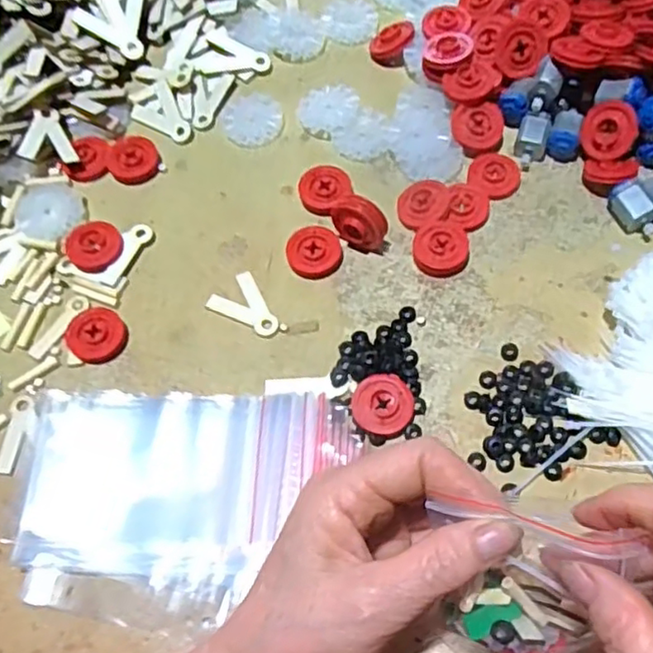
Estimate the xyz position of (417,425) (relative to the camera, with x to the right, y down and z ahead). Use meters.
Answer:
(0.050, 0.056, 0.337)

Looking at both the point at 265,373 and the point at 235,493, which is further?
the point at 265,373

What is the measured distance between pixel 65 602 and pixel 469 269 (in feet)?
0.93

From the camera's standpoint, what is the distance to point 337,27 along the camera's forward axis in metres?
0.49

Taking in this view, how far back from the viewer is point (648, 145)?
0.40 m

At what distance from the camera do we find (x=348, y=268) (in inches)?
15.54

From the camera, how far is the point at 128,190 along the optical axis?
0.44 metres

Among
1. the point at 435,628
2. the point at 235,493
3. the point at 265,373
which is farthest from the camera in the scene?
the point at 265,373

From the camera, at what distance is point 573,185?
16.15 inches

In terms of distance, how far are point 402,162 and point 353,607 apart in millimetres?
300

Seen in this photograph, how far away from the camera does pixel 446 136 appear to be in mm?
428

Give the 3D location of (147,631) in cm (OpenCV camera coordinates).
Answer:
(-8.7, 15.2, 30.0)

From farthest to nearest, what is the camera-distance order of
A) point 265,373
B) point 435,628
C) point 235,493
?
point 265,373, point 235,493, point 435,628

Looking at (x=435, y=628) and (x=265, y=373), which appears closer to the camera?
(x=435, y=628)

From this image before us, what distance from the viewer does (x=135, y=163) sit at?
441 millimetres

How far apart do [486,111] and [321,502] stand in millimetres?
297

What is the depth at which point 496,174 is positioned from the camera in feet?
1.36

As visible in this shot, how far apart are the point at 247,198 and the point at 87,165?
0.10 meters

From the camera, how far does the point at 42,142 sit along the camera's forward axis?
437 mm

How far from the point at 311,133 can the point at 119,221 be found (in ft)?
0.44

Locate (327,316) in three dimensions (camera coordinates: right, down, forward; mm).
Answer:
(3, -1, 380)

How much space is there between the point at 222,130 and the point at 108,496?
25.0cm
